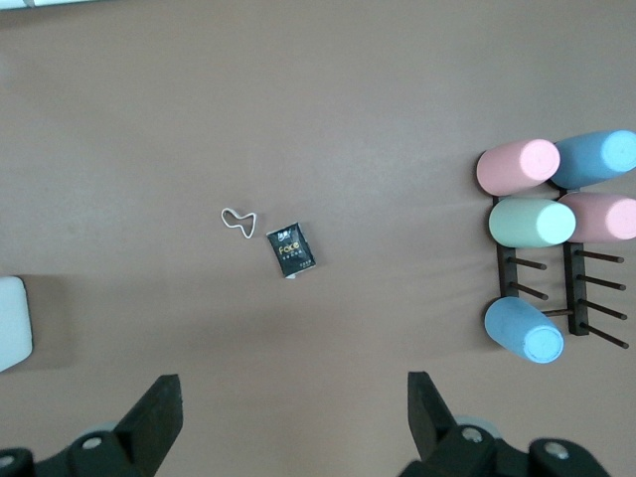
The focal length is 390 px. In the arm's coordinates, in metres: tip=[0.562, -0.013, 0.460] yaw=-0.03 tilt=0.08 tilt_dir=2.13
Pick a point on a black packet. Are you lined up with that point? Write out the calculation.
Black packet: pixel (292, 250)
Going straight down, the gripper lands at: (323, 262)
Offset right in the image ≈ -0.047 m
Offset up in the image ≈ 0.022 m
Image right, in the arm's axes = (cos(yaw), sin(yaw)) = (cos(-0.03), sin(-0.03)) = (1.000, -0.030)
Image up, in the arm's axes = (-sin(yaw), cos(yaw)) = (0.030, 1.000)
Move = offset right × image right + offset up × image up = -0.047 × (1.000, -0.030) + 0.022 × (0.030, 1.000) = (-0.046, 0.023) m
New position = tip + move = (0.562, -0.013) + (-0.046, 0.023) = (0.516, 0.010) m
Distance to move = √((-0.046)² + 0.023²) = 0.051 m
Lined up (within 0.02 m)? 0.051 ≥ 0.02, so no
